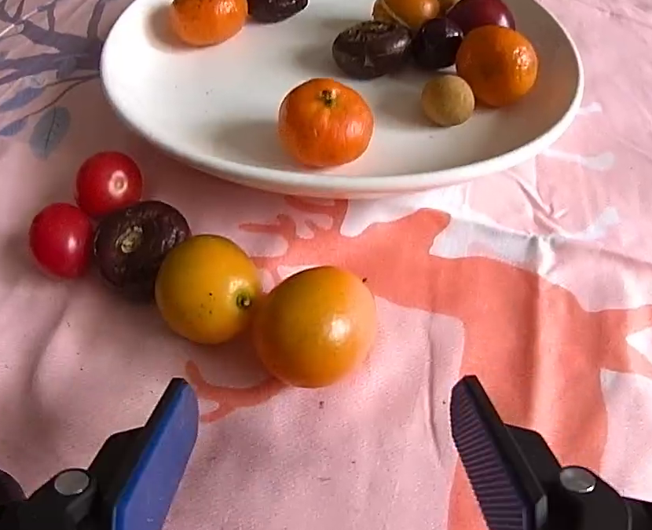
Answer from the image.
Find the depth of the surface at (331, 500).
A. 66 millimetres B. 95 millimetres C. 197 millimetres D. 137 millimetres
D. 137 millimetres

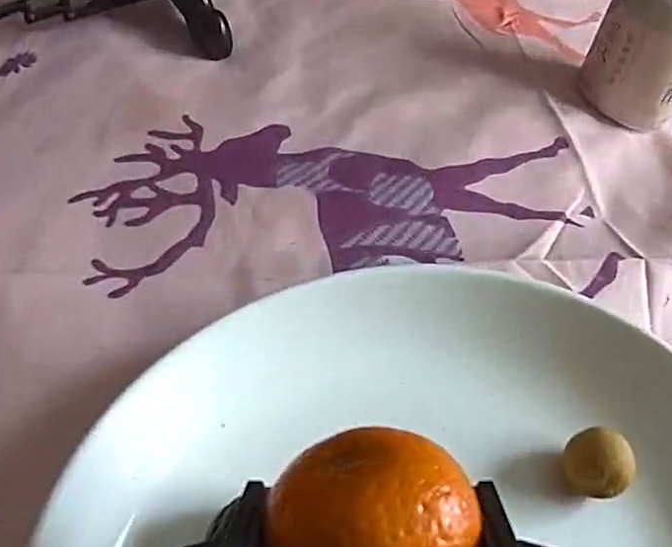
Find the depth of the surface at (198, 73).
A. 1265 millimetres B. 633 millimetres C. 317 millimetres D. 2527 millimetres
C. 317 millimetres

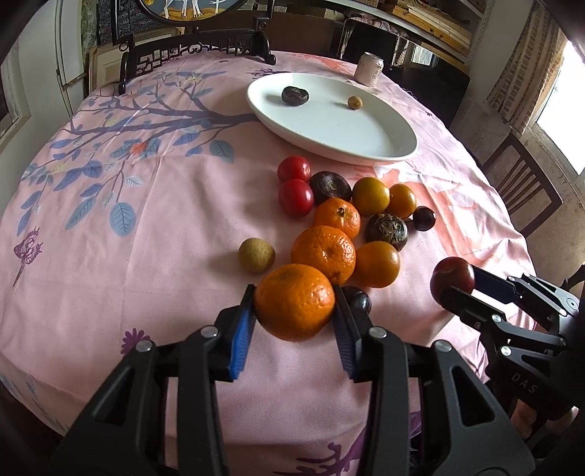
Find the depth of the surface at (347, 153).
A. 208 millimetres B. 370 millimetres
A. 208 millimetres

